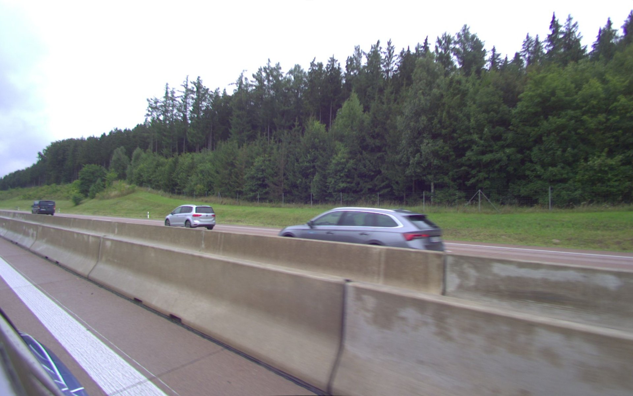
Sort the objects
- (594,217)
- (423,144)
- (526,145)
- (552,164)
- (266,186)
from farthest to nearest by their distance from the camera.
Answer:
(266,186) > (423,144) > (526,145) > (552,164) > (594,217)

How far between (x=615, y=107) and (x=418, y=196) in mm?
17252

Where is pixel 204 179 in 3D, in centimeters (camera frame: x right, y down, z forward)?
(-2140, -333, 6591)

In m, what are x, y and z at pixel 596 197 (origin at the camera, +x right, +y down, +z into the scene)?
(22.38, 0.08, 25.80)

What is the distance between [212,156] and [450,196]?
59008mm

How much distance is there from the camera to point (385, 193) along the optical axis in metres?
38.6

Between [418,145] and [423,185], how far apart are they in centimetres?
943

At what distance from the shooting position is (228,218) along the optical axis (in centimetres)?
2002

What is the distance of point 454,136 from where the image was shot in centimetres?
3149

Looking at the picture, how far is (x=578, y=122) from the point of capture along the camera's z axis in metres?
26.6

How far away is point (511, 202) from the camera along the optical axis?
98.0ft

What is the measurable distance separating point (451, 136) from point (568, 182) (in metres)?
10.7

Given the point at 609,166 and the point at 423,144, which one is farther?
the point at 423,144

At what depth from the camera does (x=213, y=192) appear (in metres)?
64.9

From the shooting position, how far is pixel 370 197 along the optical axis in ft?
132

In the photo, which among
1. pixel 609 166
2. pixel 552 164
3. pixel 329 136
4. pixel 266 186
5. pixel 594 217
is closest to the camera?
pixel 594 217

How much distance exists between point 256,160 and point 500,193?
34.9m

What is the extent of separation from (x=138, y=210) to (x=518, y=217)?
62291 mm

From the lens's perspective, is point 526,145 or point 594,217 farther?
point 526,145

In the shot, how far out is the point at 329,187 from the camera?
41.7 metres

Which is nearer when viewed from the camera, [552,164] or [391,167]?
[552,164]

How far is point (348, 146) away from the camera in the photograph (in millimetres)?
48603

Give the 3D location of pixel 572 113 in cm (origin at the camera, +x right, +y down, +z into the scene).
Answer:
(2027, -632, 2555)
